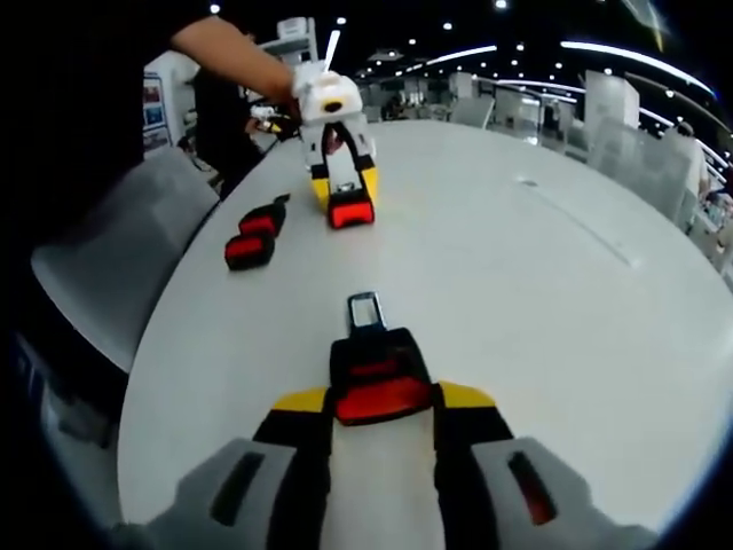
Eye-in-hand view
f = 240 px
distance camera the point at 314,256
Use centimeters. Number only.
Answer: 23.9
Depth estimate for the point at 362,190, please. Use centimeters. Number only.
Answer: 28.8
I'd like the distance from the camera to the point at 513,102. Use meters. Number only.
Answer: 3.885
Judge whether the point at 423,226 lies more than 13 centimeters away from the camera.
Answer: yep
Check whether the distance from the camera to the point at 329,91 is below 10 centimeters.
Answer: nope
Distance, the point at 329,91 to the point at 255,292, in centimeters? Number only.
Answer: 23.2
